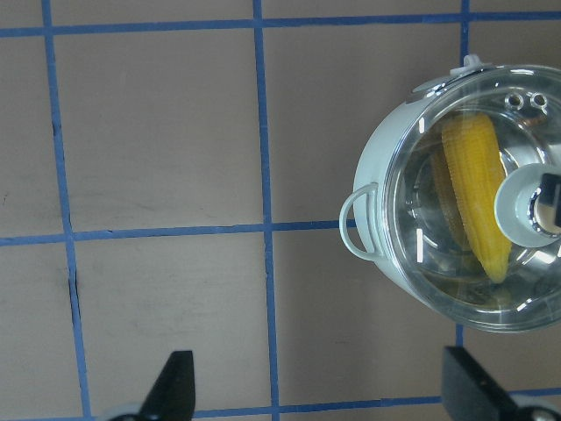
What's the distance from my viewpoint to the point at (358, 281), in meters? 0.51 m.
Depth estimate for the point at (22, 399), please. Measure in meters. 0.51 m.
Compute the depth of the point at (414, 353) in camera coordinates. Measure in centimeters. 52 cm.
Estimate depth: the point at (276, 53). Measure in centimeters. 47 cm.
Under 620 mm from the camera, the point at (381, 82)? Yes.
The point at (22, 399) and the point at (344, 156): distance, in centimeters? 51 cm.
